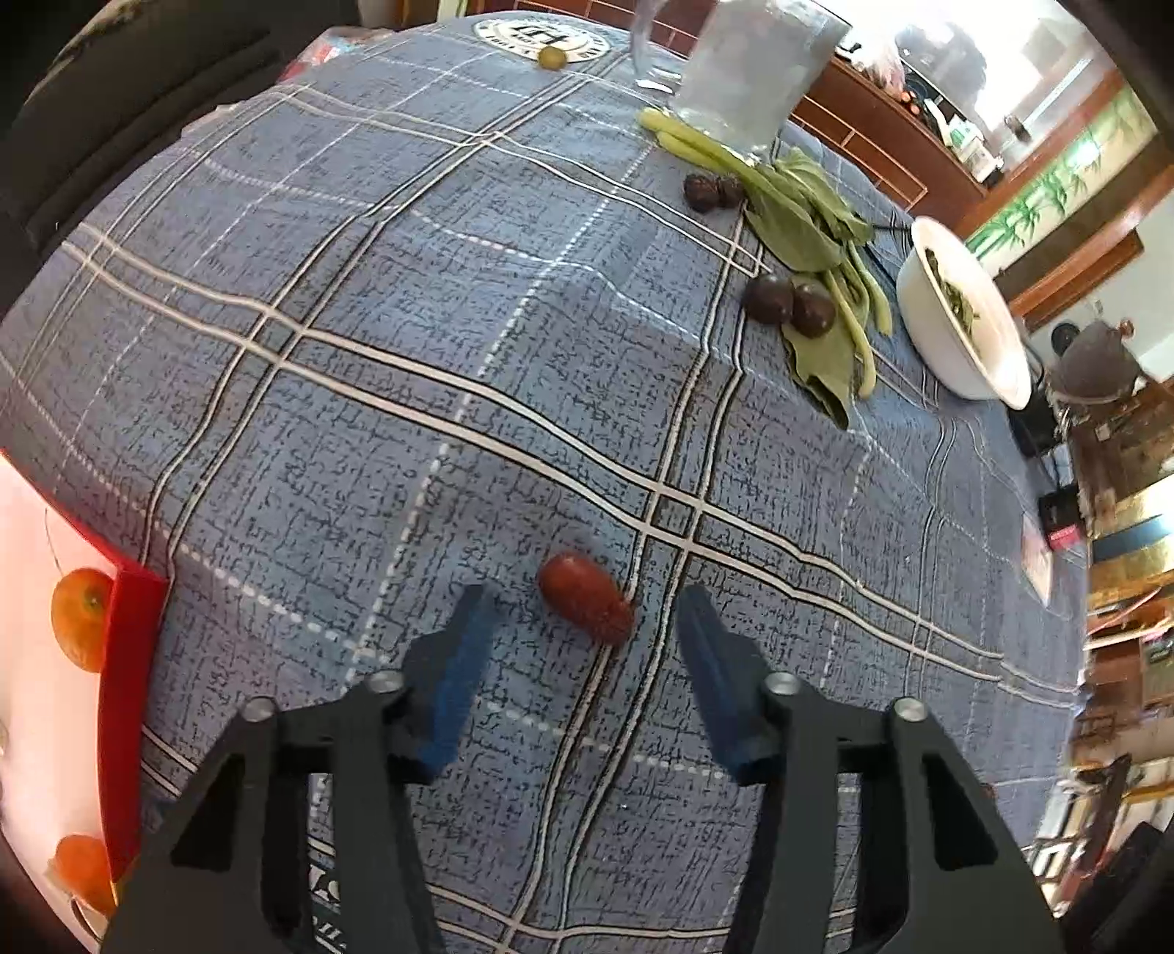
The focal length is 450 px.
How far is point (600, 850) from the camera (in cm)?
10.6
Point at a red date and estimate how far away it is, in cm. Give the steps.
Pixel: (577, 588)
Opposite edges: (570, 622), (607, 572)
Span in pixels = sqrt((607 - 570)**2 + (622 - 572)**2) = 62 px
Real span ~ 1.7 cm
Distance = focal length * real span / span in pixels = 450 * 1.7 / 62 = 12.3 cm
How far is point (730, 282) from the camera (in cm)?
19.3
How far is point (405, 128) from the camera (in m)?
0.174
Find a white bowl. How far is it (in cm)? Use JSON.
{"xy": [935, 336], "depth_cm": 20.5}
